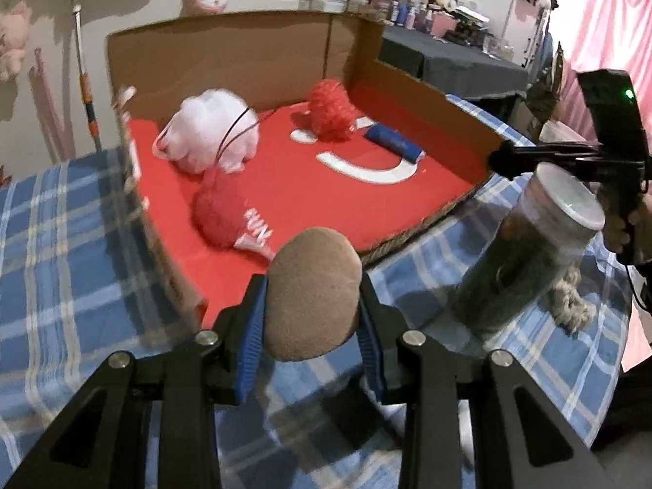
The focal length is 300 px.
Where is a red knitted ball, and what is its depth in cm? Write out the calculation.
Location: (331, 109)
Edge pixels: (307, 110), (358, 110)
Span in the image = 358 - 307 = 51 px
True span ≈ 6.2 cm
Depth = focal length × true span / span in the image = 300 × 6.2 / 51 = 36.5 cm
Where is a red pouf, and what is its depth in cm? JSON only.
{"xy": [223, 217], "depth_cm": 20.6}
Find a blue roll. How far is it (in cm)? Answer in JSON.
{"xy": [394, 146], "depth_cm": 35.0}
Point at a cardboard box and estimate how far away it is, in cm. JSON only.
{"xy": [230, 53], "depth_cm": 30.5}
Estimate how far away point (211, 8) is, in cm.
83.9
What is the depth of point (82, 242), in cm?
20.2
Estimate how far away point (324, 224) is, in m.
0.25
